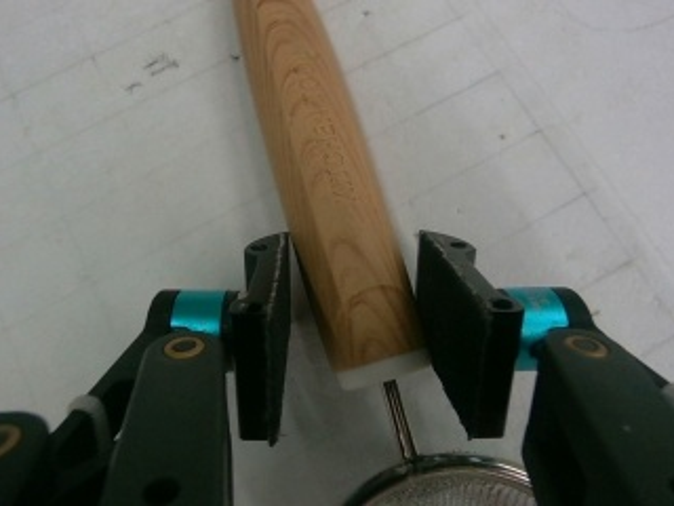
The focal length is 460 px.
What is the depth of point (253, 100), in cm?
11.4
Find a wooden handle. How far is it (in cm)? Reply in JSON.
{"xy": [327, 184], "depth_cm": 9.8}
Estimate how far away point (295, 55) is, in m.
0.11
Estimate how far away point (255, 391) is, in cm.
6.9
